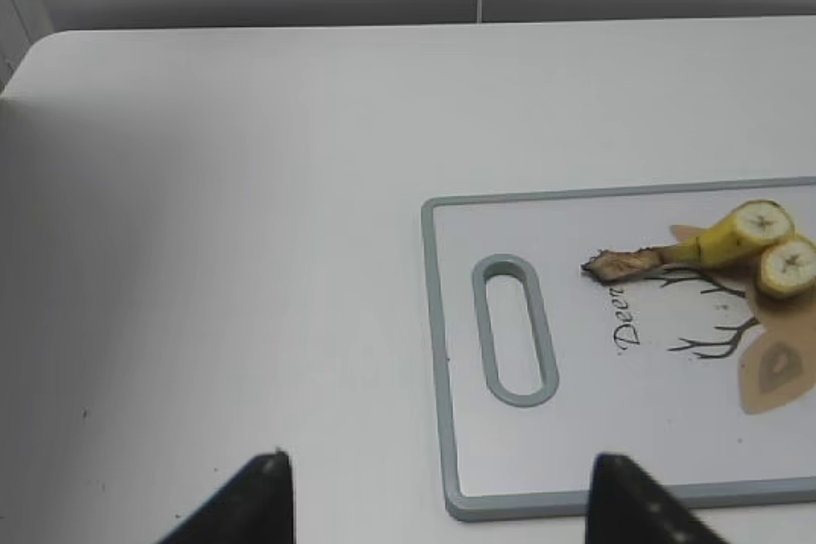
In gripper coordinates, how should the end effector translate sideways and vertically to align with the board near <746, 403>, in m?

Right by 0.166 m and down by 0.112 m.

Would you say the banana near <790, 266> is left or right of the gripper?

Right.

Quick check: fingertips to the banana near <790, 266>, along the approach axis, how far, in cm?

30.5 cm.

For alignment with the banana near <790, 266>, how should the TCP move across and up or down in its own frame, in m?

Right by 0.202 m and down by 0.052 m.

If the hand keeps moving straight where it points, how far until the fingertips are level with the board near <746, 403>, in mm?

253 mm.

